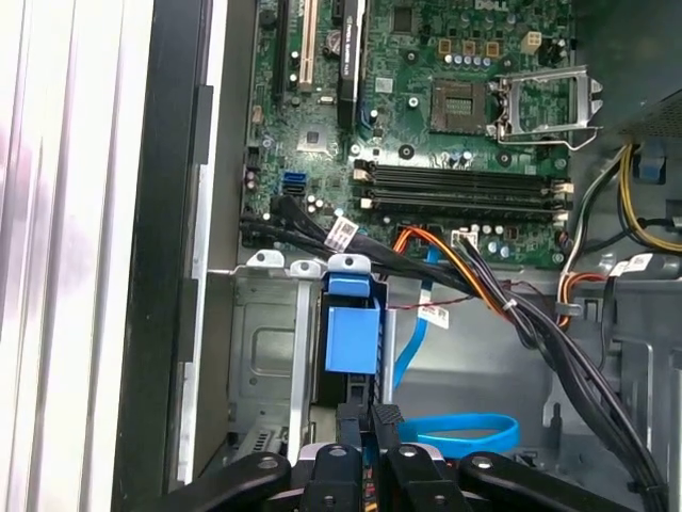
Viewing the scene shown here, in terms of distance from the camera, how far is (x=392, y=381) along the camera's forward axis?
7.22 inches

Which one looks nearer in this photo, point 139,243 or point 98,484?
point 139,243

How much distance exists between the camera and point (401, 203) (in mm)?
287

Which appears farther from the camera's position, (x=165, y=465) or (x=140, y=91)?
(x=140, y=91)

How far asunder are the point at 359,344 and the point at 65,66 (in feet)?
1.132

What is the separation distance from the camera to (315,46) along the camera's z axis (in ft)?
1.047

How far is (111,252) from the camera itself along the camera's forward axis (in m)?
0.333

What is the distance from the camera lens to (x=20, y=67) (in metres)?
0.340

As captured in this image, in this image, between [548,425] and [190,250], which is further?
[548,425]

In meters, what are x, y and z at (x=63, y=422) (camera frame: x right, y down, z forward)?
(-0.214, 0.126, 0.325)

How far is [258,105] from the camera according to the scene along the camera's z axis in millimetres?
317

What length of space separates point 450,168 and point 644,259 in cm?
14.0

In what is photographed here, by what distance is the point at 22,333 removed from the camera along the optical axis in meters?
0.327

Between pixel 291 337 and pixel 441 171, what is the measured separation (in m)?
0.168

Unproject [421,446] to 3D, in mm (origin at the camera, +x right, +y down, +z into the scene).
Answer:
(25, 56, 126)

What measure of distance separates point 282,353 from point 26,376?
0.662 feet

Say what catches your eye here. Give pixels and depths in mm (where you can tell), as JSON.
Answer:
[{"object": "blue flat cable", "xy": [464, 433]}, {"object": "disk", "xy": [352, 340], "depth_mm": 172}, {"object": "metal drive cage", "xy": [265, 363], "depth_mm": 322}]

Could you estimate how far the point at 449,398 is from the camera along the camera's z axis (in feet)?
1.073
